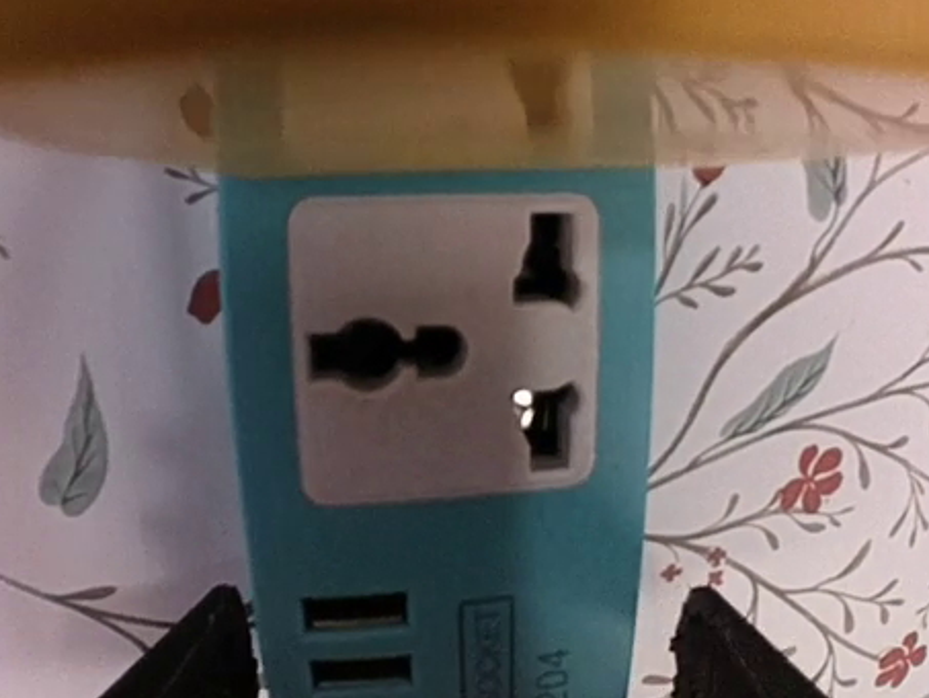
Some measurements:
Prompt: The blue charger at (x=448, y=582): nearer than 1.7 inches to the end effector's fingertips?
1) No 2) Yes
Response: 2

